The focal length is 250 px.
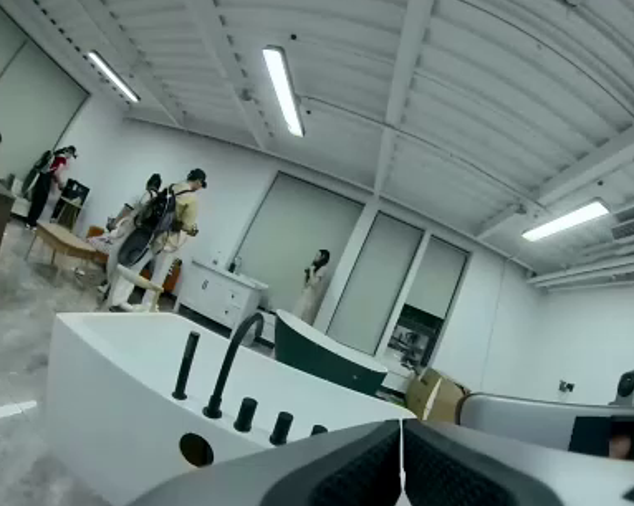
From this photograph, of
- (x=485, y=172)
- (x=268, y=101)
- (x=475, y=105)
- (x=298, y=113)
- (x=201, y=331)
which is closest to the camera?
(x=201, y=331)

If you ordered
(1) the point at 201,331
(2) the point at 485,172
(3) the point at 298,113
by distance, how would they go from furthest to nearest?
(3) the point at 298,113
(2) the point at 485,172
(1) the point at 201,331

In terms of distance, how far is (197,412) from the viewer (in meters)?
0.599

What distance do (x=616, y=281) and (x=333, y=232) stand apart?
4.069m

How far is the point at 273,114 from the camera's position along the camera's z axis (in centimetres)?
344.0

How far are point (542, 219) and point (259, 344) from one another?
13.583 feet

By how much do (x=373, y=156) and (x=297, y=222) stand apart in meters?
1.545

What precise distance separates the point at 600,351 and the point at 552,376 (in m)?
0.827

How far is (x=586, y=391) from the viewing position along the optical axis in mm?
1478

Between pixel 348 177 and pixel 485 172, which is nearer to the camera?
pixel 485 172

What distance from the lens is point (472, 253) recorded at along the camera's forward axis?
3400 millimetres

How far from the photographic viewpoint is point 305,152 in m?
4.038

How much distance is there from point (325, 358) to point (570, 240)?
3382 millimetres

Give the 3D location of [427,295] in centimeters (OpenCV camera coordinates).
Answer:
(166.3, 62.3, 349.3)

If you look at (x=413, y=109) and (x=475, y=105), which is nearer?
(x=475, y=105)

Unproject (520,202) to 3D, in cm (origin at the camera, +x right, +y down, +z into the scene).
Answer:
(231.0, -70.9, 230.6)

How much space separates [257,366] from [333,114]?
2.780 meters

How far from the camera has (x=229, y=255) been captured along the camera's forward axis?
401.5 centimetres

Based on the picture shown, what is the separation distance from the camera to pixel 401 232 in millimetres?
3772

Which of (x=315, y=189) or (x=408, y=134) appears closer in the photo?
(x=408, y=134)

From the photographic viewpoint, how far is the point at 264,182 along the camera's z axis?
167.33 inches

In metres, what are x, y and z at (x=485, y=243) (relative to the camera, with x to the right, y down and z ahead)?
(2.519, -0.224, 3.235)

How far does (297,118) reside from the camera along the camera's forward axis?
2.709 m
